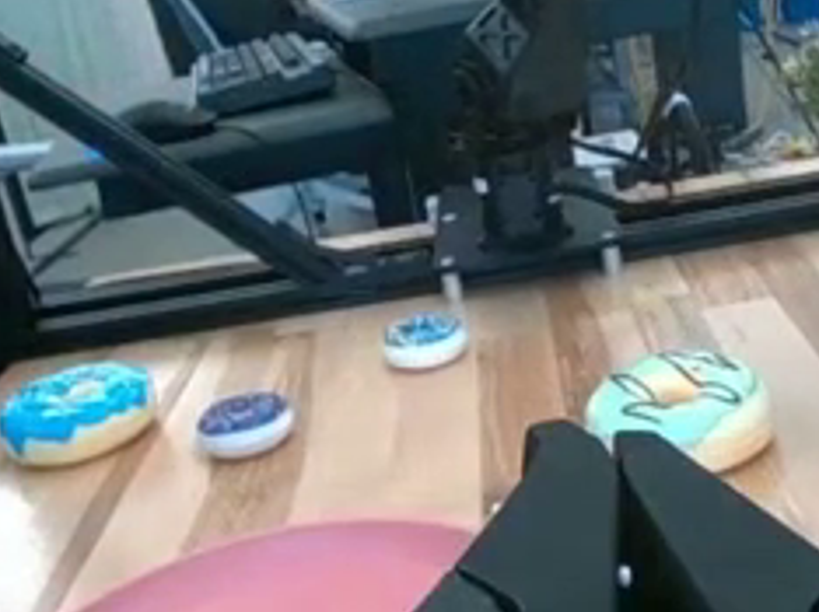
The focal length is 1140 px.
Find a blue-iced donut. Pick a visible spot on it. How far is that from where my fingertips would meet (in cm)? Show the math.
Where the fingertips would meet: at (606, 472), depth ≈ 10.9 cm
Blue-iced donut: at (71, 414), depth ≈ 60.6 cm
Forward = object depth - fingertip depth = 60.6 - 10.9 = 49.7 cm
Right of the fingertips ≈ -23.7 cm
Down from the fingertips ≈ 5.4 cm
Distance = √(forward² + right² + down²) = √(49.7² + (-23.7)² + 5.4²) = 55.3 cm
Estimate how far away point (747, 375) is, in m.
0.513
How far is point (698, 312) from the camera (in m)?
0.663
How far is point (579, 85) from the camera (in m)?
0.728
